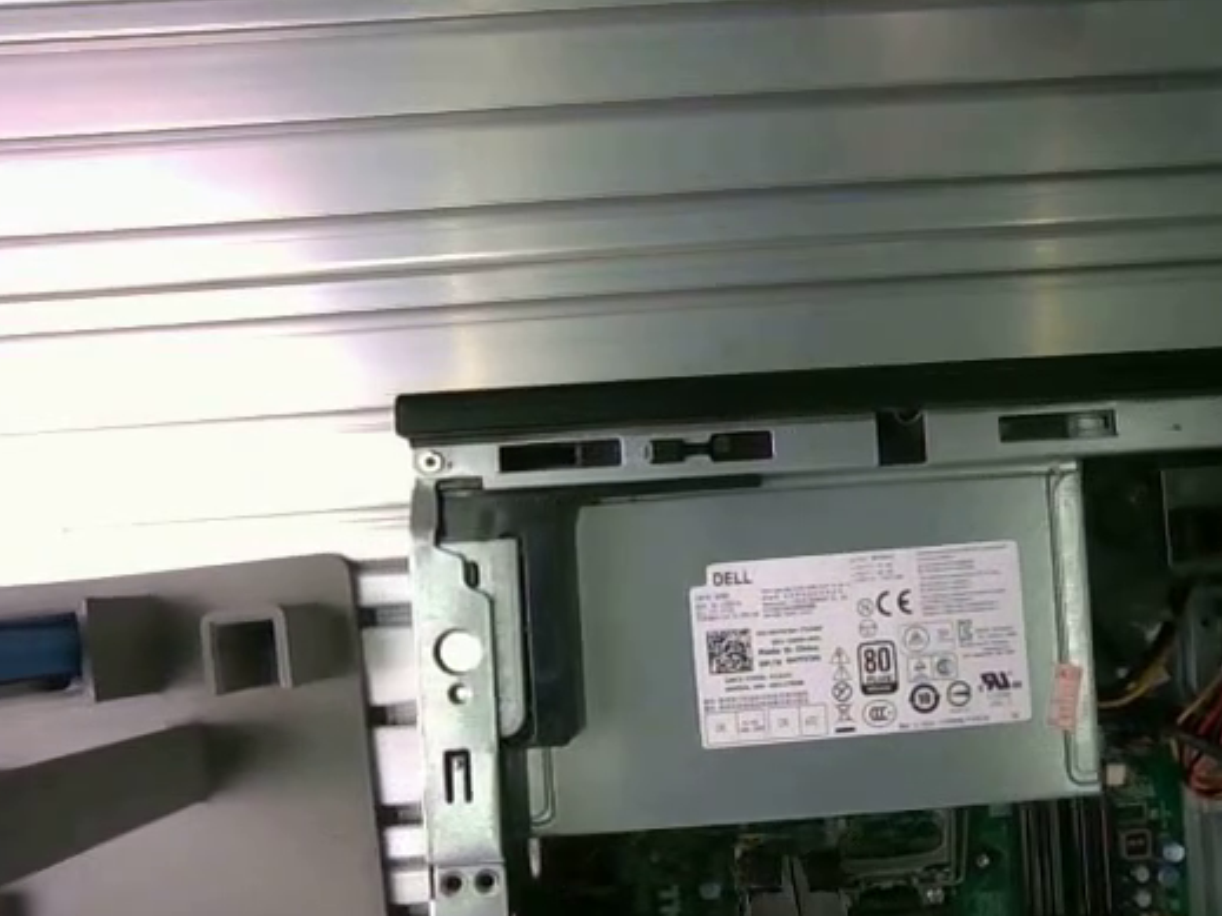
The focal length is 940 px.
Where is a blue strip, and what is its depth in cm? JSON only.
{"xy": [15, 651], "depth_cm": 29.5}
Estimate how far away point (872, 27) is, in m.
0.378
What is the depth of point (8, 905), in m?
0.354
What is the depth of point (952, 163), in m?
0.378
